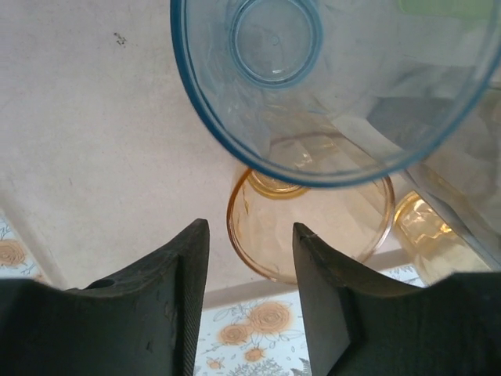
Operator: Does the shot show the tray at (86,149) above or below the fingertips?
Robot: Above
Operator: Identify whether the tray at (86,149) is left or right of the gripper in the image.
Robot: Left
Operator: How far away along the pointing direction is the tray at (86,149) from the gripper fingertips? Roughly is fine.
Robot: 81 mm
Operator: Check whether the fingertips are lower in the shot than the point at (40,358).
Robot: No
